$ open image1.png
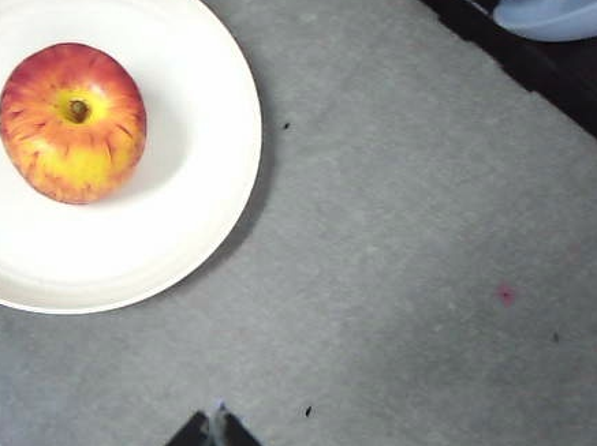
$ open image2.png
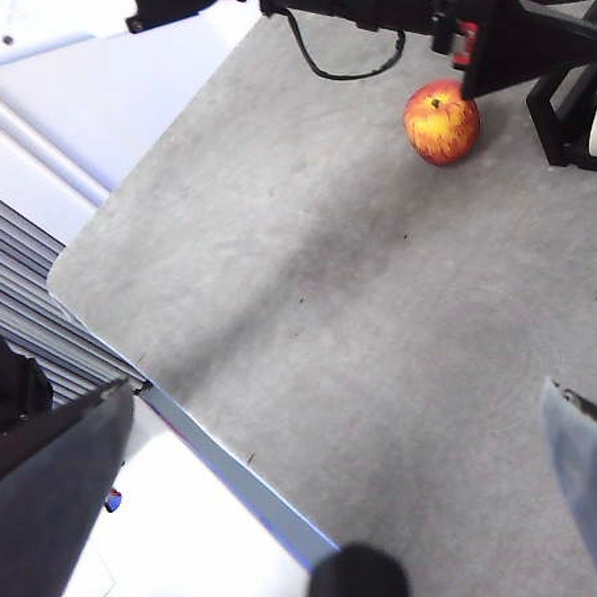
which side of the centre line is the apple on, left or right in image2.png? Right
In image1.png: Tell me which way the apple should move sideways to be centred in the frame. Right
